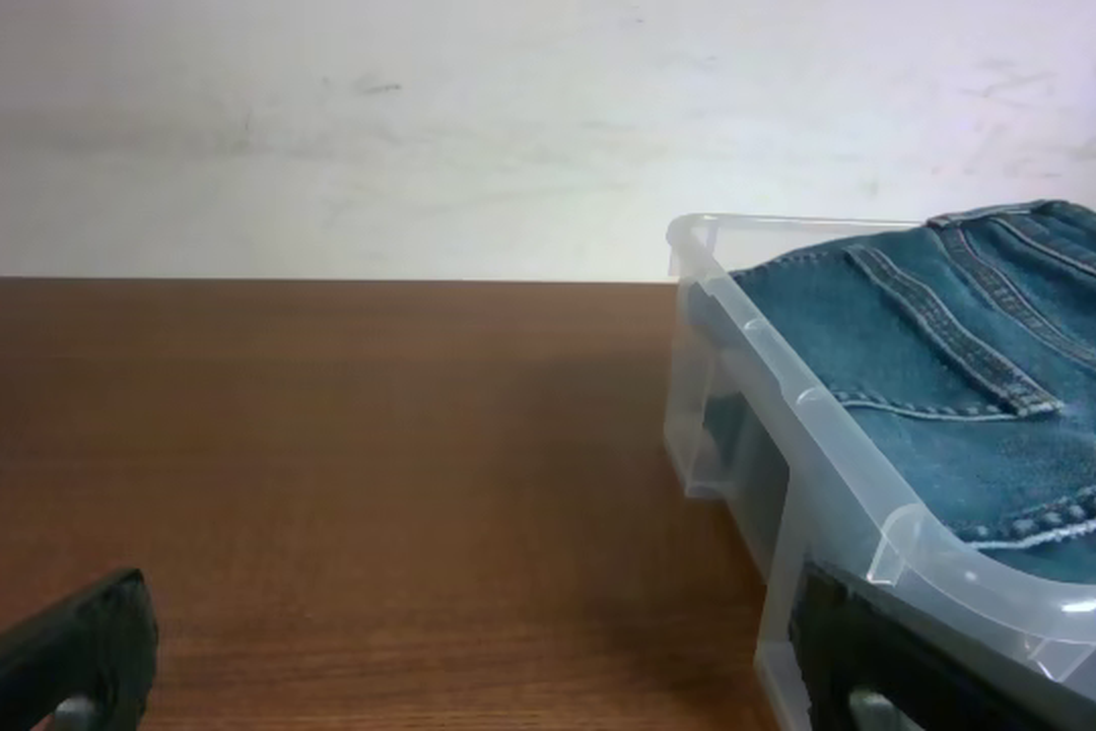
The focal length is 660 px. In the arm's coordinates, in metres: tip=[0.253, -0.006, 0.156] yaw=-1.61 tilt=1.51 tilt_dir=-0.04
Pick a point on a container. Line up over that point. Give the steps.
Container: pixel (827, 506)
Going straight down, the gripper lands: below the image
Gap right in the image ≈ 0.113 m
Gap up in the image ≈ 0.091 m
Image right, in the arm's axes = (cos(yaw), sin(yaw)) = (cos(-1.61), sin(-1.61)) = (-0.039, -0.999)
Image up, in the arm's axes = (-sin(yaw), cos(yaw)) = (0.999, -0.039)
Move = gap right · image right + gap up · image up = 0.113 · (-0.039, -0.999) + 0.091 · (0.999, -0.039) = (0.087, -0.116) m
Goal = tip + move = (0.253, -0.006) + (0.087, -0.116) = (0.340, -0.122) m
Distance to move = √(0.087² + (-0.116)²) = 0.145 m
Already lined up (within 0.02 m)? 0.145 ≥ 0.02, so no
